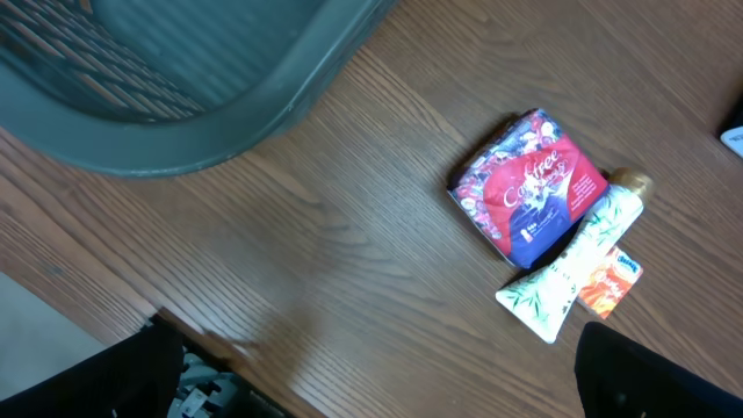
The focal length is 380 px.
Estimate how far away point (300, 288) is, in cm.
41.5
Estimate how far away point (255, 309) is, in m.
0.410
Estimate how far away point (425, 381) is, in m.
0.437
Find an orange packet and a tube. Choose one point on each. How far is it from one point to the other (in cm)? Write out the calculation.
Orange packet: at (618, 273), depth ≈ 42.5 cm
Tube: at (538, 297), depth ≈ 40.3 cm
Offset across the image ≈ 10.4 cm
Depth offset = 42.5 − 40.3 = 2.2 cm
Straight-line distance = √(offset across the image² + depth offset²) = √(10.4² + 2.2²) = 10.6 cm
